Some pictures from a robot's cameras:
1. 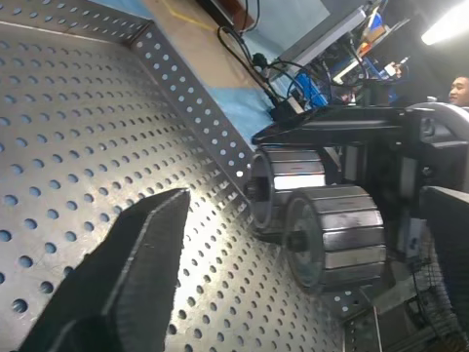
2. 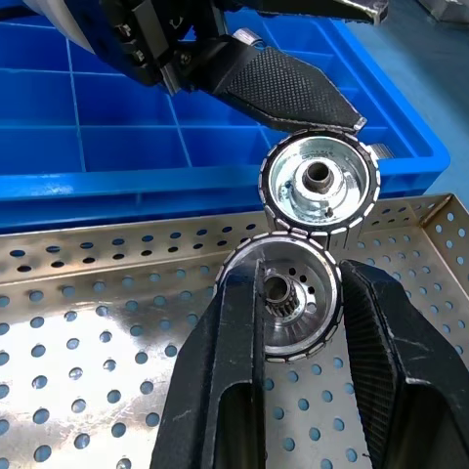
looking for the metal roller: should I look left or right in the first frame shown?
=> right
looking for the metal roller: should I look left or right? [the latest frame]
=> right
